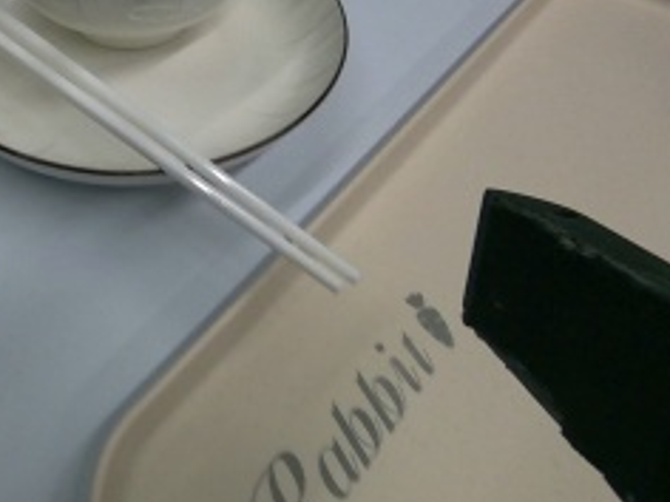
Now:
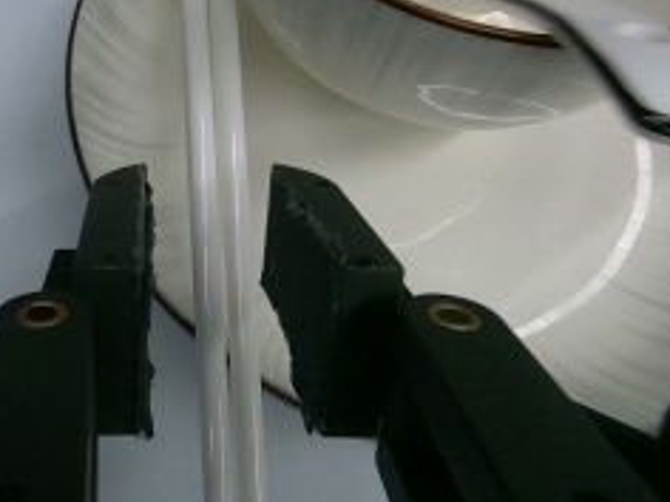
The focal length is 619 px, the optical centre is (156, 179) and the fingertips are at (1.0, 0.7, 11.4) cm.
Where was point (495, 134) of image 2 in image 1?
[201, 44]
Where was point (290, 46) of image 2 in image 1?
[52, 16]
